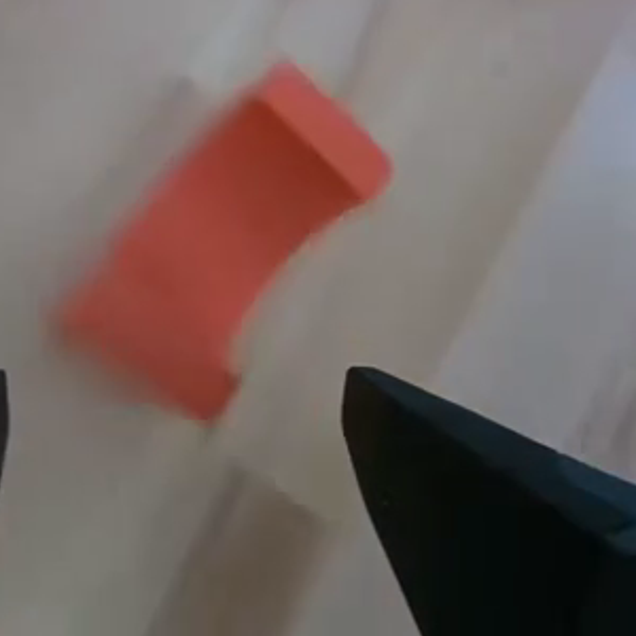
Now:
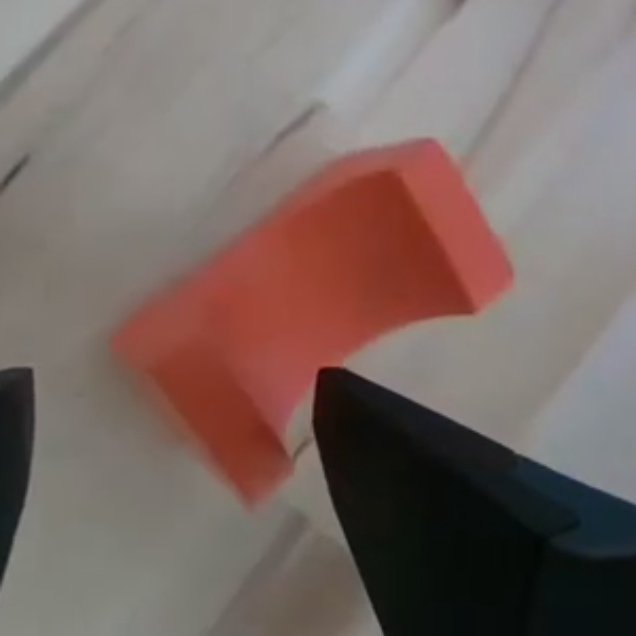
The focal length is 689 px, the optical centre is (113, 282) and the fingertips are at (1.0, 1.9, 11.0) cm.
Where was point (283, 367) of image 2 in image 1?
[214, 300]
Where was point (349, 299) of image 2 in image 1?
[259, 223]
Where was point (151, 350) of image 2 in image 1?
[90, 309]
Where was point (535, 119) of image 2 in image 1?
[395, 62]
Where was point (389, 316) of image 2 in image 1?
[295, 231]
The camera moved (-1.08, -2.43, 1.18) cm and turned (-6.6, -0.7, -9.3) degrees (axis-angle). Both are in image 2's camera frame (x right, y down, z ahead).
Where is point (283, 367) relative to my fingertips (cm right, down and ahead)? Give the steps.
Match in image 1: (214, 300)
Lens distortion: small
Corrected for the turn = (214, 300) rotated by (6.6, 0.7, 9.3) degrees = (225, 238)
Shift in y = 238 - 367 = -129 px
Pixels from centre = 238 - 282 = -44 px
Depth = (focal length · move down - pixels from centre · move ahead) / shift = (689 · (-2.43) - (-44) · 1.18) / (-129) = (-1674.27 - (-51.92)) / (-129) = -1622.35 / (-129) = 12.6 cm
Right of the camera = (x - centre x) · depth / focal length = (283 - 113) · 12.6 / 689 = 3.1 cm
Down from the camera = (y - centre y) · depth / focal length = (367 - 282) · 12.6 / 689 = 1.6 cm
Offset = (right, down, depth) - fingertips = (3.1, 1.6, 12.6) - (1.0, 1.9, 11.0) = (2.1, -0.3, 1.6) cm
Between the fingers? no
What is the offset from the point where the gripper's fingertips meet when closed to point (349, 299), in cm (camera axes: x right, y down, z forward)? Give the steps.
Match in image 1: (259, 223)
Lens distortion: small
Corrected for the turn = (259, 223) rotated by (6.6, 0.7, 9.3) degrees = (284, 168)
Shift in y = 168 - 299 = -131 px
Pixels from centre = 168 - 282 = -114 px
Depth = (focal length · move down - pixels from centre · move ahead) / shift = (689 · (-2.43) - (-114) · 1.18) / (-131) = (-1674.27 - (-134.52)) / (-131) = -1539.75 / (-131) = 11.8 cm
Right of the camera = (x - centre x) · depth / focal length = (349 - 113) · 11.8 / 689 = 4.0 cm
Down from the camera = (y - centre y) · depth / focal length = (299 - 282) · 11.8 / 689 = 0.3 cm
Offset = (right, down, depth) - fingertips = (4.0, 0.3, 11.8) - (1.0, 1.9, 11.0) = (3.0, -1.6, 0.8) cm
Between the fingers? maybe
